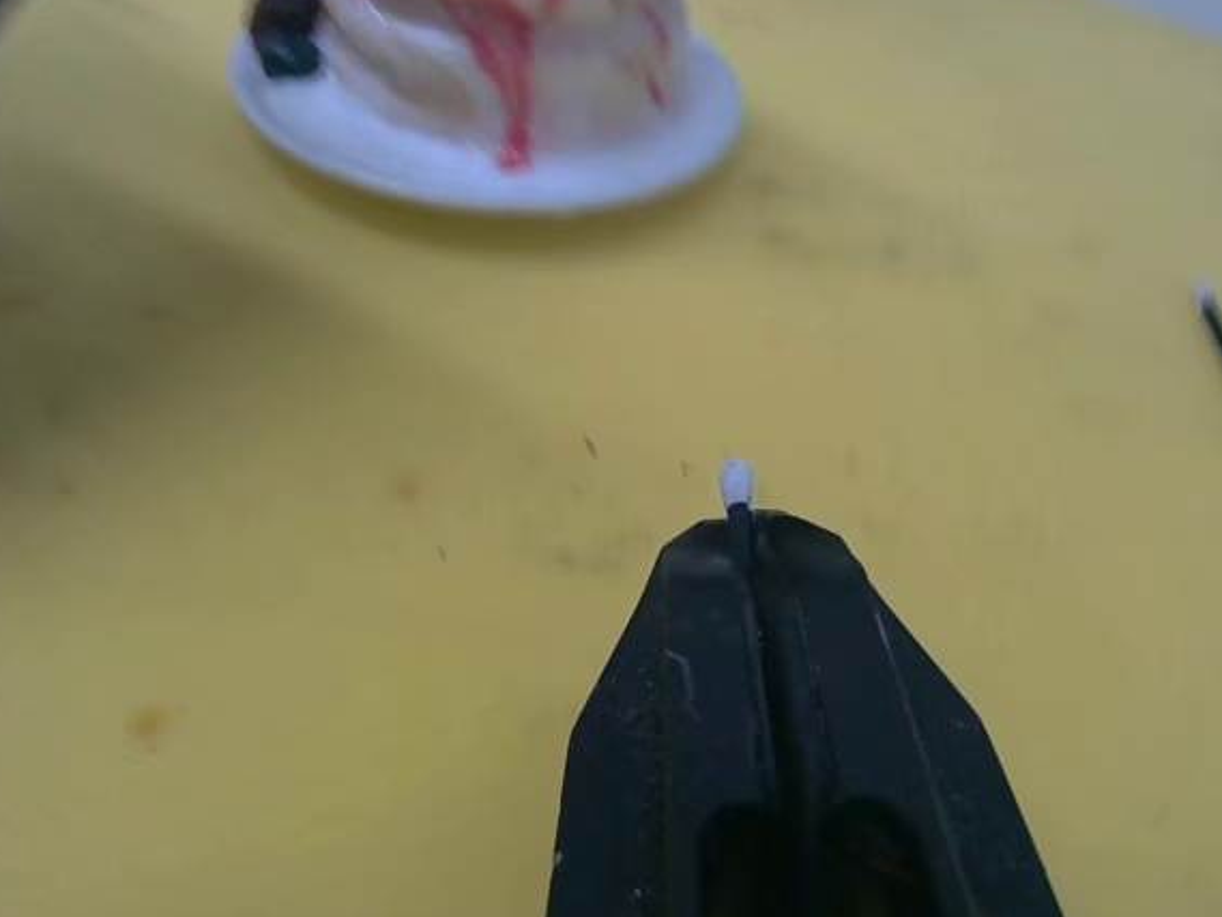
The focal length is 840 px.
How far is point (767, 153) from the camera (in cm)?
22.6
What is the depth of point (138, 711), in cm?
10.7
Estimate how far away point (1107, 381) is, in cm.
18.2
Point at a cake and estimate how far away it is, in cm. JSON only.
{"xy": [507, 50], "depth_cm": 16.7}
